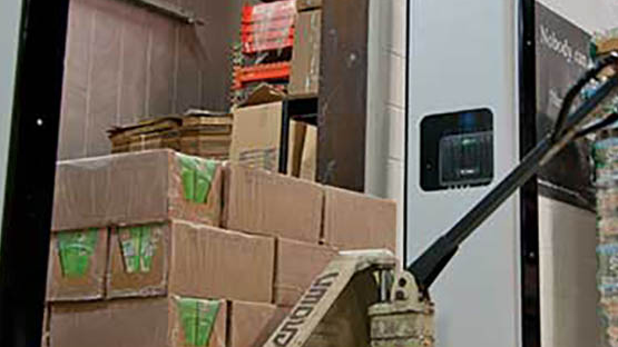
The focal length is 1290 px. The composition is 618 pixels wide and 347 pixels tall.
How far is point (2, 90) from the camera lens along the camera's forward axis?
105 inches

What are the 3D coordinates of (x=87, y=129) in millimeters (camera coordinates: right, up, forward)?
(-1470, 300, 8874)

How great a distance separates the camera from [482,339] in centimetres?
464

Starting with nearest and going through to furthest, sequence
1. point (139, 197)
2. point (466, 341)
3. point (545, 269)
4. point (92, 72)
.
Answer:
point (139, 197) → point (466, 341) → point (545, 269) → point (92, 72)

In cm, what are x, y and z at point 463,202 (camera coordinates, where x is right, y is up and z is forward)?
(58, -11, 484)

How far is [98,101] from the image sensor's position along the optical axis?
9005 millimetres

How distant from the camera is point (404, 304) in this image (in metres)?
3.95

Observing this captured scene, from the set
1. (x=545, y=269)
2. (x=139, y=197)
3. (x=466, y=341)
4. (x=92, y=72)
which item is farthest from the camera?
(x=92, y=72)

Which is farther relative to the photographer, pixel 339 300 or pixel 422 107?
pixel 422 107

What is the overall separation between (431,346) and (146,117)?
576cm

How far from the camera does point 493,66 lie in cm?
484

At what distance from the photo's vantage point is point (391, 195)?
5588mm

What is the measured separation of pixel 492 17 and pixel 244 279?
4.90 ft

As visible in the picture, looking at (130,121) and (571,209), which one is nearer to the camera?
(571,209)

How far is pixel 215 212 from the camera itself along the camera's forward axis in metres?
4.09

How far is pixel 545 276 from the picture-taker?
6699 mm

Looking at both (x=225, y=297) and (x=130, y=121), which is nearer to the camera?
(x=225, y=297)

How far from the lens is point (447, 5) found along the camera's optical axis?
5.03 meters

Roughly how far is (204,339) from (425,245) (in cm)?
125

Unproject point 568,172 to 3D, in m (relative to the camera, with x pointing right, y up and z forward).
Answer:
(1.41, 0.00, 6.96)

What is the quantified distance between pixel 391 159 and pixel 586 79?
2345 mm

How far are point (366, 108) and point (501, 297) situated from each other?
4.01 feet

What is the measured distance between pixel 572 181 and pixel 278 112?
6.23ft
